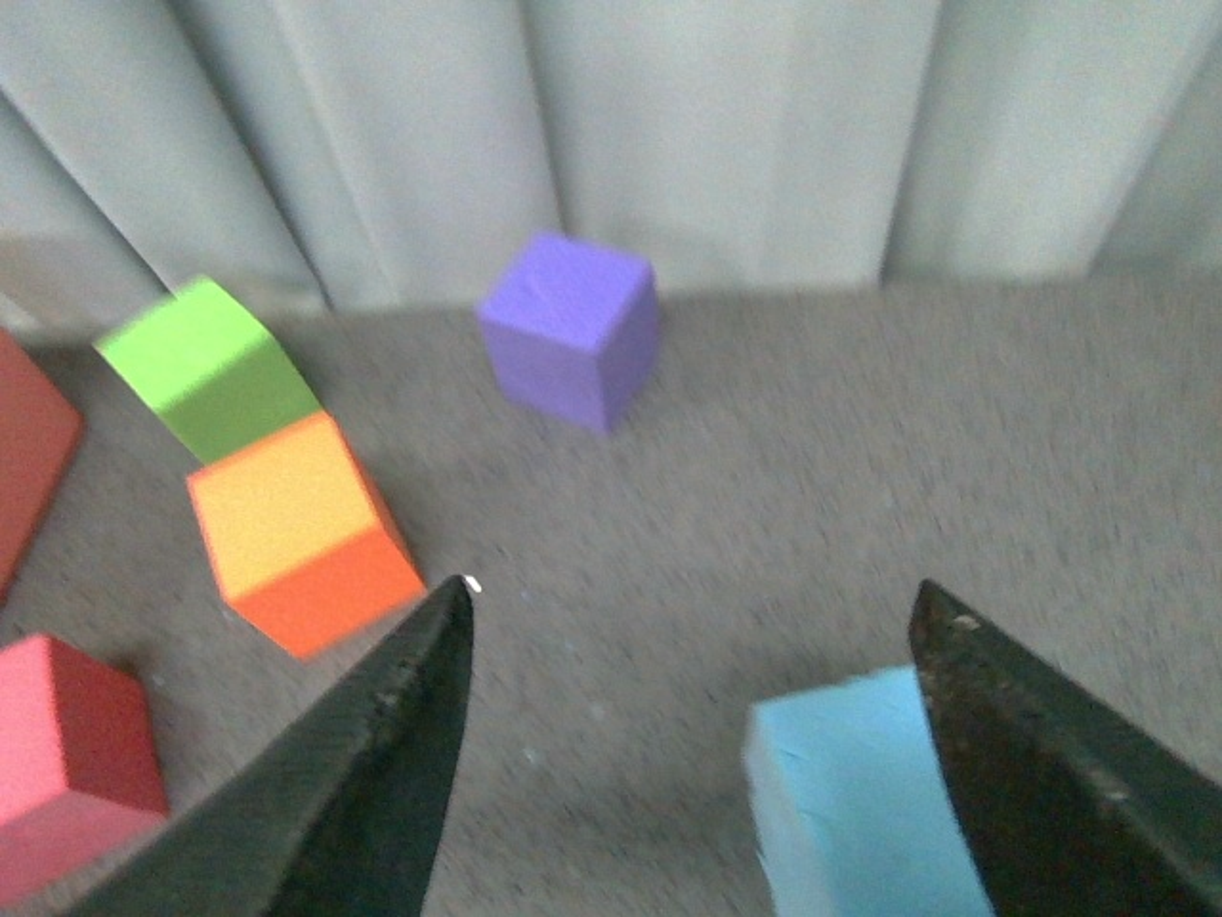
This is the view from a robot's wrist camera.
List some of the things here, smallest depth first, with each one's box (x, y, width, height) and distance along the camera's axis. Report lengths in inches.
red block: [0, 634, 168, 273]; 9.4 in
orange cube: [187, 411, 237, 246]; 10.8 in
green cube: [95, 279, 226, 185]; 13.1 in
purple cube: [479, 233, 180, 201]; 13.1 in
gray curtain: [0, 0, 1222, 325]; 14.6 in

